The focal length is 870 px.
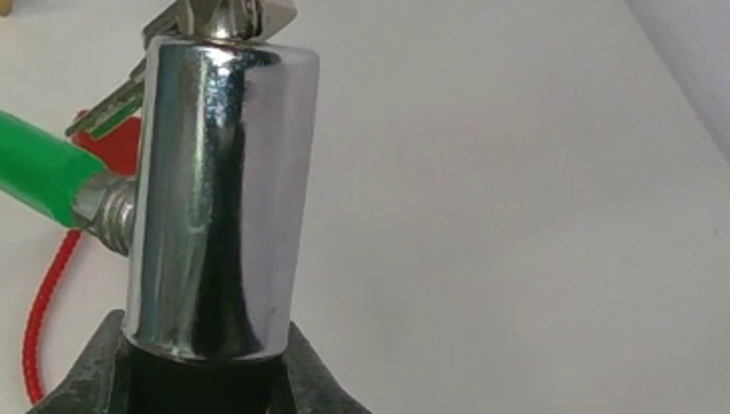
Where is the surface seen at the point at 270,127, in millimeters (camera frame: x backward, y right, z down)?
(-104, -12, -9)

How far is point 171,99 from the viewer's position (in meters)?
0.101

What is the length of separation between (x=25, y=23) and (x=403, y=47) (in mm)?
212

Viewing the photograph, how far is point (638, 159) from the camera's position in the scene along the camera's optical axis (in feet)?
1.832

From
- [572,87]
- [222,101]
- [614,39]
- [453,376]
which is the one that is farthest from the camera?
[614,39]

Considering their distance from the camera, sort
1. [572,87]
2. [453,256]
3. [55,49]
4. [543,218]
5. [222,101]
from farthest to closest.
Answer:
[572,87] → [543,218] → [453,256] → [55,49] → [222,101]

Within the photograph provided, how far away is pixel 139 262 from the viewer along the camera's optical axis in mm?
107

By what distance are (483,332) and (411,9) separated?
0.650 ft

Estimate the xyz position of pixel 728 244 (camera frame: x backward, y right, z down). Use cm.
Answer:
(-56.5, 21.5, 2.3)

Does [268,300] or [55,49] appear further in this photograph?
[55,49]

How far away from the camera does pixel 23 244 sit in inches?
12.95

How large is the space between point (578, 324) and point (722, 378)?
0.097 m

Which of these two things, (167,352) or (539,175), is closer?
(167,352)

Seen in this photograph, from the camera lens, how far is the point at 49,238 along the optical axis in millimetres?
336

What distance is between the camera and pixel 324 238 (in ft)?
1.341

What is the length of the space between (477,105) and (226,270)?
41.6 centimetres

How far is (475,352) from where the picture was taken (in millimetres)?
424

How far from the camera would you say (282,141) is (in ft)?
0.345

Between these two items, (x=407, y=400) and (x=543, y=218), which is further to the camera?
(x=543, y=218)

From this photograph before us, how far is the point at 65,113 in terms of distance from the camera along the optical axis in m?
0.367

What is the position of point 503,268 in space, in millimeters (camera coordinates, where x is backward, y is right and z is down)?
(-459, 68, 31)
